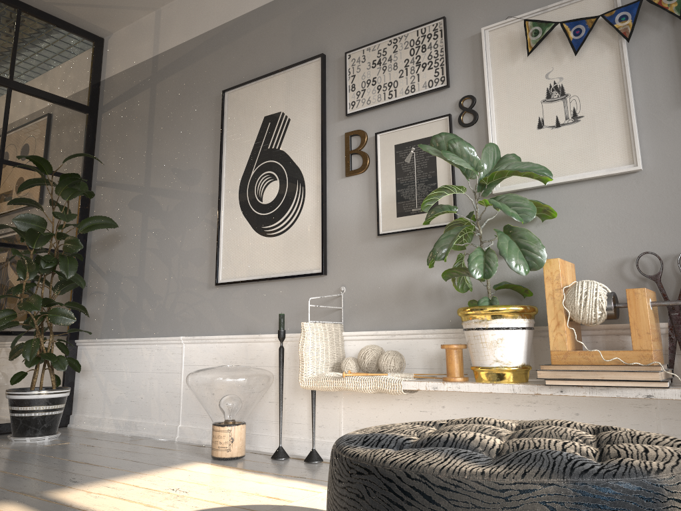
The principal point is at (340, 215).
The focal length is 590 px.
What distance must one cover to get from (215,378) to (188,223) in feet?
4.24

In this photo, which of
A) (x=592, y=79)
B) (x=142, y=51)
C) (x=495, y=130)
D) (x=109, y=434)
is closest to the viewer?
(x=592, y=79)

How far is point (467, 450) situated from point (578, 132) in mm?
1697

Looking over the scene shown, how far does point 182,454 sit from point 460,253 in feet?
5.68

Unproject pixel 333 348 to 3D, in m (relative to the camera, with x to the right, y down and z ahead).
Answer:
(-0.03, 0.63, 2.78)

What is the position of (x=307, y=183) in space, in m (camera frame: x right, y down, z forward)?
(-0.18, -0.17, 3.19)

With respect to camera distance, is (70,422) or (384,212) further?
(70,422)

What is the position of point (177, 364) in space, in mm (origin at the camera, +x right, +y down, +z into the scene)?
(-996, 912, 3588)

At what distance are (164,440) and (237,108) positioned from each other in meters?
2.04

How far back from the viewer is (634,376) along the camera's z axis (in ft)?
6.08

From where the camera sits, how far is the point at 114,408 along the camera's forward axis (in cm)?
388

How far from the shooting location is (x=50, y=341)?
373 cm

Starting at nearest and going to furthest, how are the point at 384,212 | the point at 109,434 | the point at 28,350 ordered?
the point at 384,212
the point at 28,350
the point at 109,434

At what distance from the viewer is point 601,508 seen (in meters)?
0.84

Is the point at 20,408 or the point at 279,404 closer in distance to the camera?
the point at 279,404

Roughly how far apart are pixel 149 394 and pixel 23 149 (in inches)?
76.8

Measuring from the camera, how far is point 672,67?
2227 millimetres

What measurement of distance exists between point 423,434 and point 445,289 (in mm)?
1370

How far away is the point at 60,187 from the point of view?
3.76 m

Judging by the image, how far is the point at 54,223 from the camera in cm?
426

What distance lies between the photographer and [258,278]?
3.28 metres

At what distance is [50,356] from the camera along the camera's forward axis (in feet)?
11.7

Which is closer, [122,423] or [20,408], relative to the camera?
[20,408]
